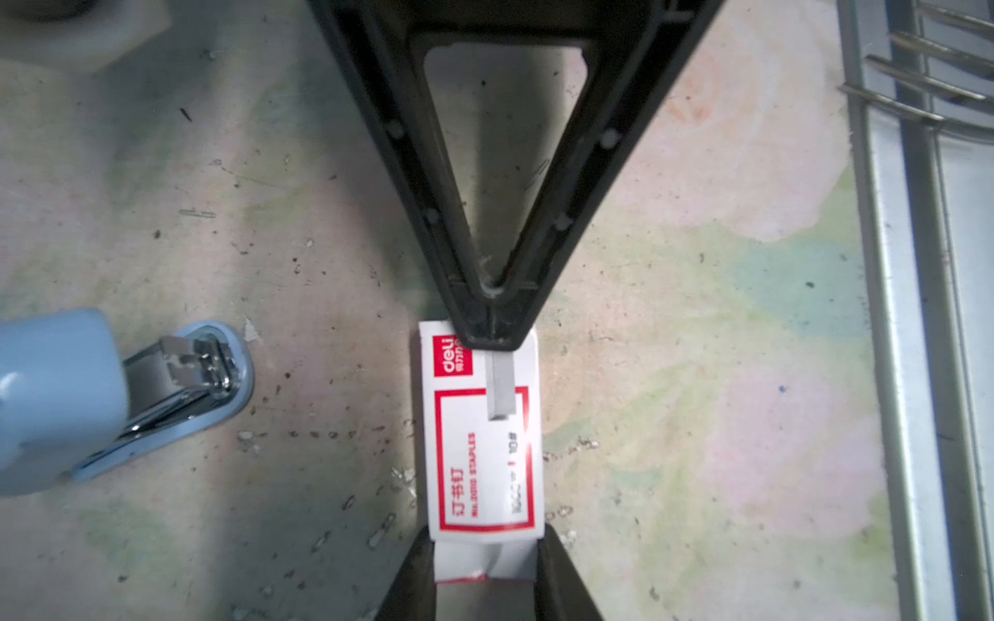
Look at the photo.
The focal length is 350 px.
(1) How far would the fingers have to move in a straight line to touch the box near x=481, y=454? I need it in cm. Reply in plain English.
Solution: The gap between the jaw tips and the box near x=481, y=454 is about 2.6 cm.
